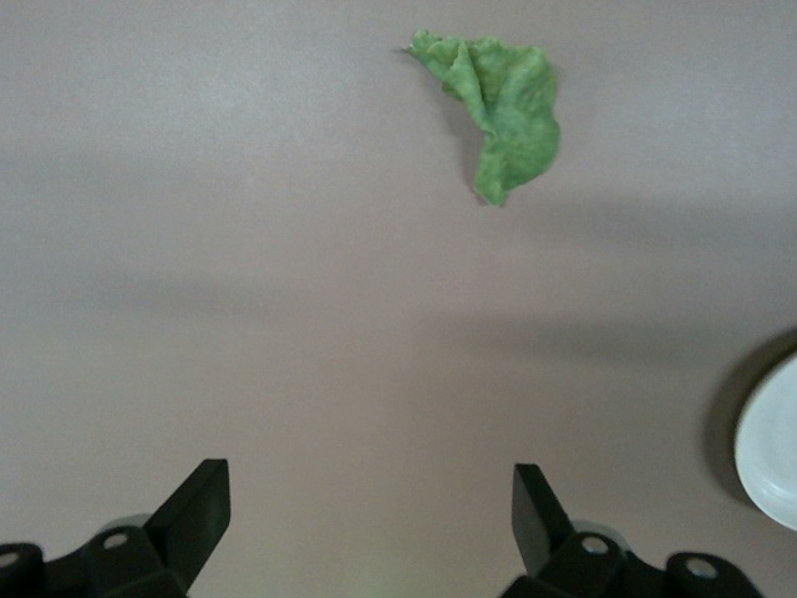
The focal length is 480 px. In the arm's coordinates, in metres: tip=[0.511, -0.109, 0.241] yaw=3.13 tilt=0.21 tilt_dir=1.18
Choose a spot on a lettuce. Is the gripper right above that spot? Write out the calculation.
Lettuce: at (498, 106)
Where the gripper would land: (413, 294)
Error right in the image ≈ 0.062 m
Error up in the image ≈ 0.142 m
Image right, in the arm's axes = (cos(yaw), sin(yaw)) = (cos(3.13), sin(3.13)) = (-1.000, 0.012)
Image up, in the arm's axes = (-sin(yaw), cos(yaw)) = (-0.012, -1.000)
Move = error right × image right + error up × image up = 0.062 × (-1.000, 0.012) + 0.142 × (-0.012, -1.000) = (-0.064, -0.141) m
Goal = tip + move = (0.511, -0.109) + (-0.064, -0.141) = (0.447, -0.250) m
Length of the move = √((-0.064)² + (-0.141)²) = 0.155 m
Lined up (within 0.02 m)? 0.155 ≥ 0.02, so no
